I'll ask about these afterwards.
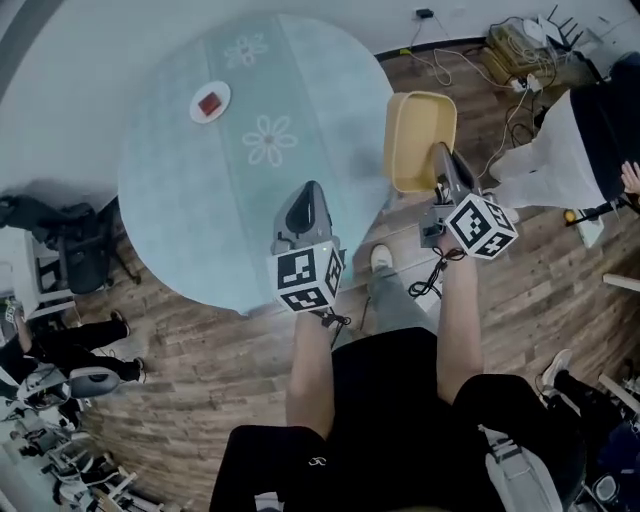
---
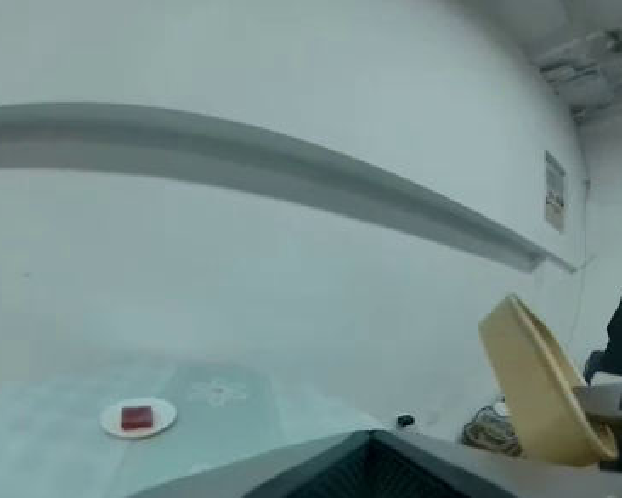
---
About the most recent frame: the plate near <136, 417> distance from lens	399 mm
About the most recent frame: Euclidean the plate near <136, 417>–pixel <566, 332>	2949 mm
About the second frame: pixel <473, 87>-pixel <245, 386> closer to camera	Pixel <245, 386>
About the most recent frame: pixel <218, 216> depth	909 mm
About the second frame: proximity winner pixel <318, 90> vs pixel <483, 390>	Pixel <318, 90>
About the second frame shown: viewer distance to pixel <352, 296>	1022 mm
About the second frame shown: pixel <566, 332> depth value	1562 mm
